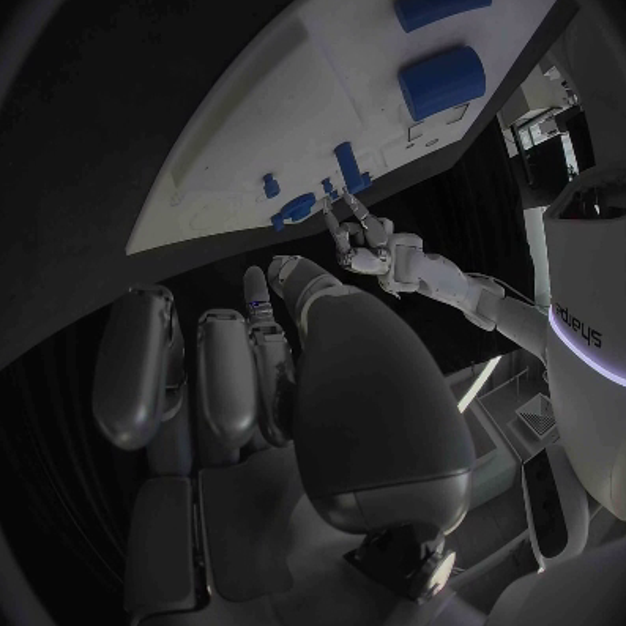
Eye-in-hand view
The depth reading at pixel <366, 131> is 186 millimeters.
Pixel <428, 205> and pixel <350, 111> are 1239 millimeters apart.
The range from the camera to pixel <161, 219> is 155 millimeters.
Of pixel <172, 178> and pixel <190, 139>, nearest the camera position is pixel <190, 139>.
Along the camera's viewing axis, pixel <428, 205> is 1097 millimeters out.
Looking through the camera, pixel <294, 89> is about 86 millimeters away.
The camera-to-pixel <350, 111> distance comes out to 124 millimeters.
